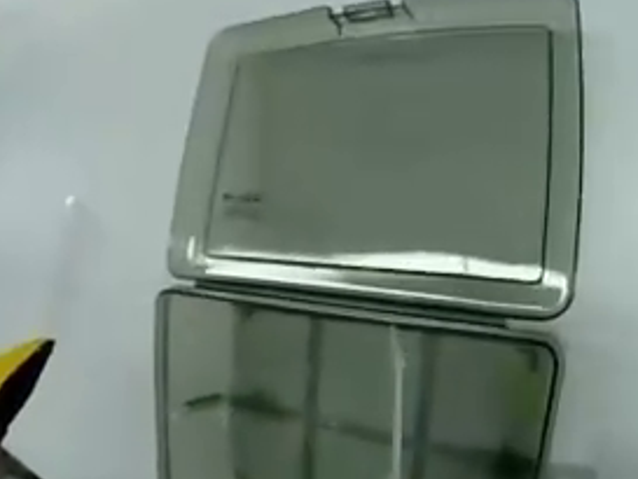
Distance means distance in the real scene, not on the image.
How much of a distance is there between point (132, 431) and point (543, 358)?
0.25 meters

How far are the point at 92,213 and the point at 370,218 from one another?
0.22 m

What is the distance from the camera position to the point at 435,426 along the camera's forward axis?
184 mm

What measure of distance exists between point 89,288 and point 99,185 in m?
0.07

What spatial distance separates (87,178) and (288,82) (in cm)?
19.1

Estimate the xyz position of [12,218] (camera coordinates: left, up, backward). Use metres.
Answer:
(0.279, 0.025, -0.388)

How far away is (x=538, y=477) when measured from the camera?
16.0cm

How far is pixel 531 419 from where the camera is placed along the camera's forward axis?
0.16m

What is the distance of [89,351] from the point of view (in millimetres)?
308

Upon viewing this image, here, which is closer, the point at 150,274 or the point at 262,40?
the point at 262,40

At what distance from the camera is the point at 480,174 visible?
0.518 feet

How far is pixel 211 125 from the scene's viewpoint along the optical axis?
0.717 feet

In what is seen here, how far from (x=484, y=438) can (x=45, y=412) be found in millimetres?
346

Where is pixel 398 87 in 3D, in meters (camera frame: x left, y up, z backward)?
(-0.028, 0.057, -0.176)

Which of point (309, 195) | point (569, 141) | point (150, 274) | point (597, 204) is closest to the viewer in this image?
point (569, 141)

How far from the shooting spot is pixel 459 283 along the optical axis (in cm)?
15.2

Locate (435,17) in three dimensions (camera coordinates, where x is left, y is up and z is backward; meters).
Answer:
(-0.040, 0.083, -0.168)

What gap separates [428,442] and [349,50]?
161mm

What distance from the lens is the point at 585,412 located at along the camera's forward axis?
0.15 m

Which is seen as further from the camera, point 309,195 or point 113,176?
point 113,176

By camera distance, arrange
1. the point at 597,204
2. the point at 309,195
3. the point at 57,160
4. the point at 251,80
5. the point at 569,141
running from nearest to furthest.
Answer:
the point at 569,141 → the point at 597,204 → the point at 309,195 → the point at 251,80 → the point at 57,160

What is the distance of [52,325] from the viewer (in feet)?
1.11

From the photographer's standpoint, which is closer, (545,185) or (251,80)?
(545,185)
